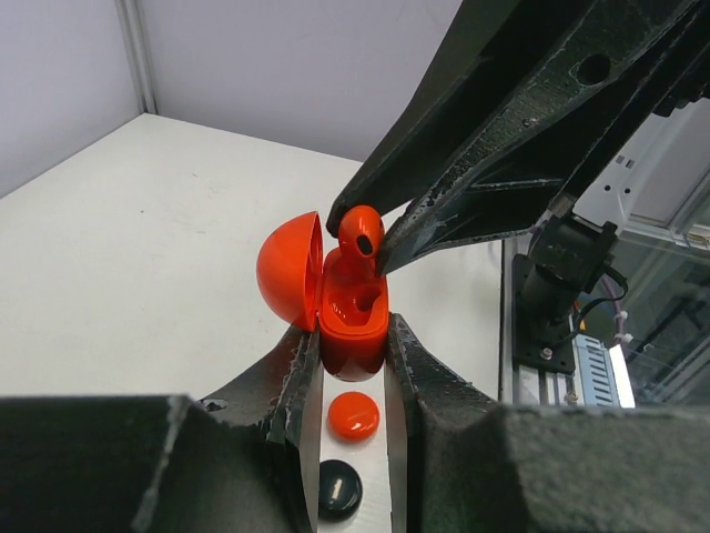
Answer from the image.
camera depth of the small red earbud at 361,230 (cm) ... 12.2
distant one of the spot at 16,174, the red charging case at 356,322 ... spot at 16,174
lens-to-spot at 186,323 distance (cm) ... 48.2
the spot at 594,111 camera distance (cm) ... 13.3
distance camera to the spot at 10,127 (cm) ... 61.6
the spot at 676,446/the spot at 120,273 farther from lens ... spot at 120,273
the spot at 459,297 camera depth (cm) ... 56.2
